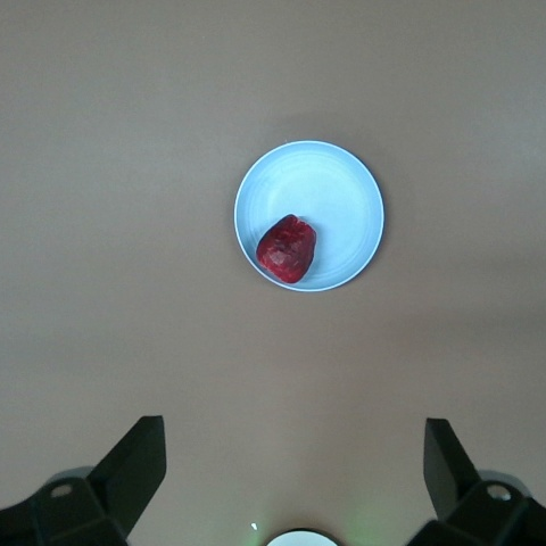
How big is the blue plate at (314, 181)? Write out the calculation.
Physical size ≈ 19.7 cm
Edges: (309, 141), (309, 290)
Size in pixels = 290 − 141 = 149 px
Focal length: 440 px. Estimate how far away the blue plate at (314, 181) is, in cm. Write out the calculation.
Depth = focal length × physical size / size in pixels = 440 × 19.7 / 149 = 58.2 cm
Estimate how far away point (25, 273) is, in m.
0.64
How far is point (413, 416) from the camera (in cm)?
64.6
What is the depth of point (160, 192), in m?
0.61
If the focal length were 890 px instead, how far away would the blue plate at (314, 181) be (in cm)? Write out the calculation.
Depth = focal length × physical size / size in pixels = 890 × 19.7 / 149 = 117.7 cm
